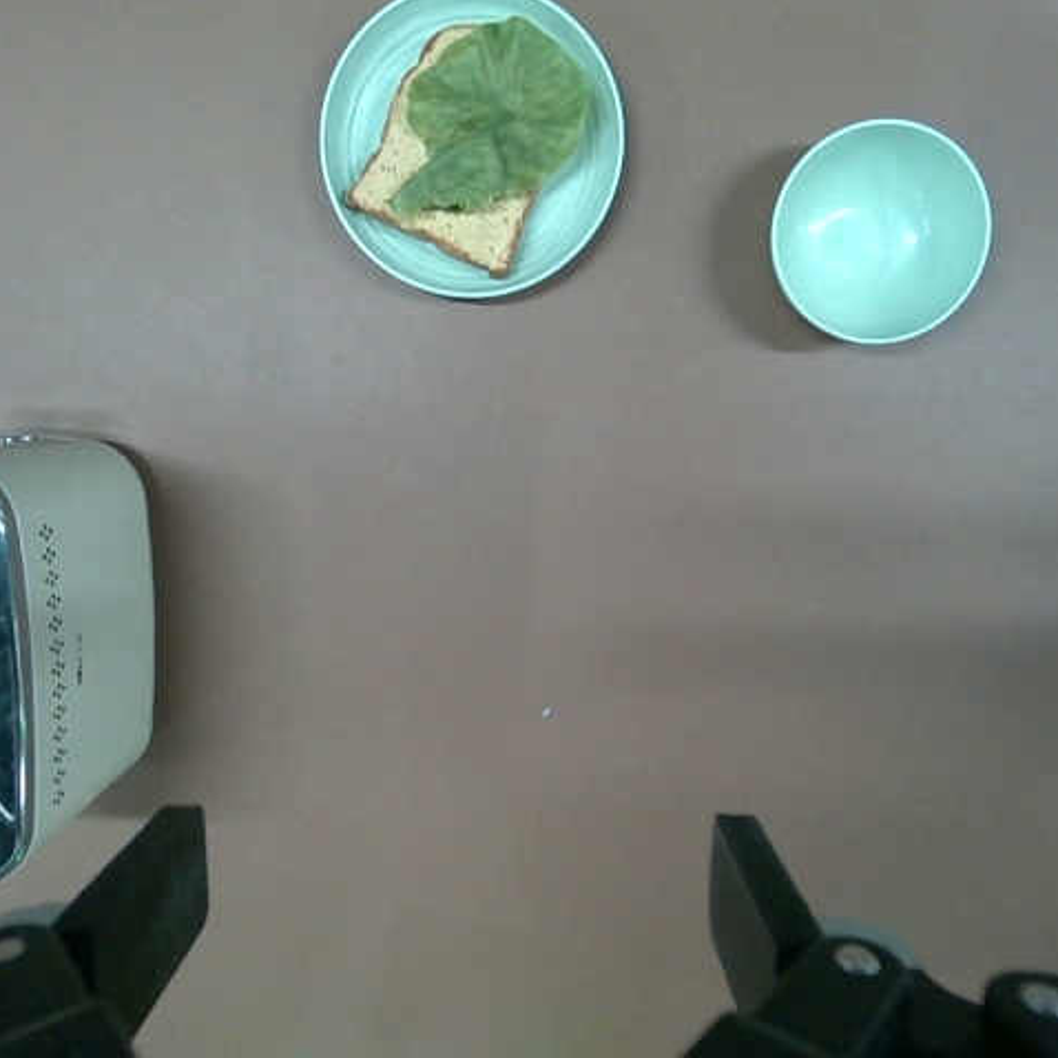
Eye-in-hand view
* **distance the toast plate at (379, 220) to the green bowl at (879, 229):** 331 millimetres.
* **the green bowl at (879, 229) width across:** 135 millimetres.
* **depth of the green bowl at (879, 229):** 565 millimetres.
